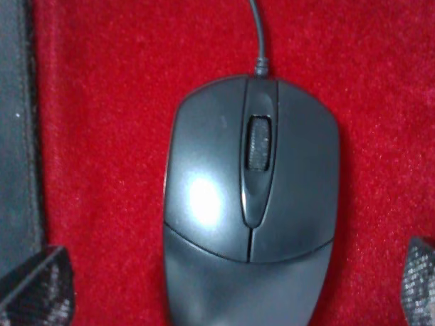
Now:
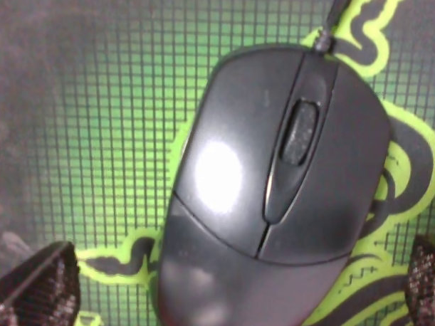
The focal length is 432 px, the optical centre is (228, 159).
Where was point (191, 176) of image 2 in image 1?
moved
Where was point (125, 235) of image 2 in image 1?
out of view
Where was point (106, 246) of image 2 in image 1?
out of view
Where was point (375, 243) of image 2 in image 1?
out of view
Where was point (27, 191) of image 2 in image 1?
out of view
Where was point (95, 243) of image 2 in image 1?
out of view
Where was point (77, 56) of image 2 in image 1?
out of view
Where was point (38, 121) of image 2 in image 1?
out of view
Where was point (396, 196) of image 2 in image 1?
out of view
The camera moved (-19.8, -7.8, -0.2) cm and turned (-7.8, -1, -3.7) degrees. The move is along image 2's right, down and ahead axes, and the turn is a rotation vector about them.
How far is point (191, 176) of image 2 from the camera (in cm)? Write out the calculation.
Match in image 1: it moved, so can't triangulate
Depth ~ 12.3 cm
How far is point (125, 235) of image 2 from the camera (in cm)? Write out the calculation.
Match in image 1: out of view, so can't triangulate
Depth ~ 16.0 cm
